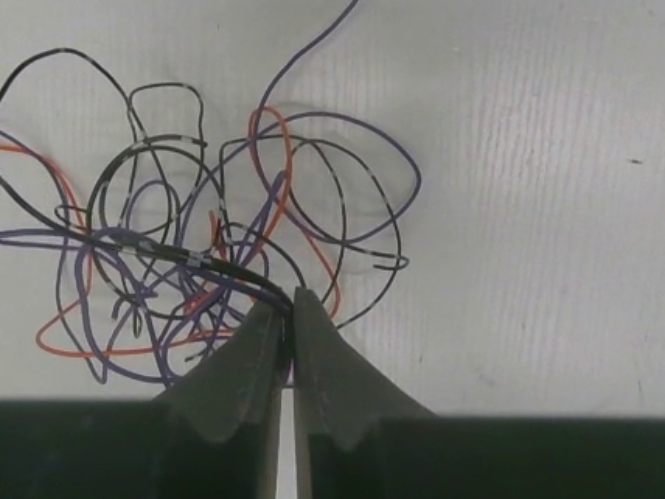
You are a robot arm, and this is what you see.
<question>Guess how far the spot at pixel (x=574, y=258) is from the lens. Measure in millimetres.</question>
<answer>260</answer>
<question>the depth at the spot at pixel (x=39, y=156) in millimetres?</question>
<answer>282</answer>
<question>What's the distance to the spot at pixel (x=240, y=150) from the camera position in millimetres?</question>
<answer>268</answer>
<question>How far away does the spot at pixel (x=651, y=398) sit from the point where this was shot in millimetres?</question>
<answer>270</answer>
